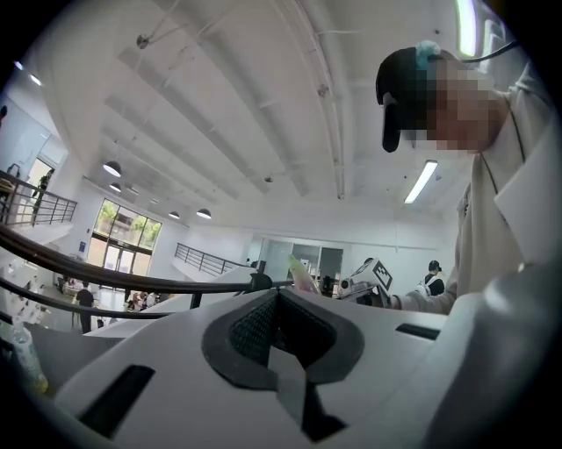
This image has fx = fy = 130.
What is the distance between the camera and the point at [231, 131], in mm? 2575 millimetres
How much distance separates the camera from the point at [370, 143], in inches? 77.2 inches
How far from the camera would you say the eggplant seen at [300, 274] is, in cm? 21.9 centimetres
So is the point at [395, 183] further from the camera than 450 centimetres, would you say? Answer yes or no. No
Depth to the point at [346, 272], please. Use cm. 432.6 centimetres
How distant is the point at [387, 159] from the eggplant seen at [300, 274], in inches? 125.4 inches
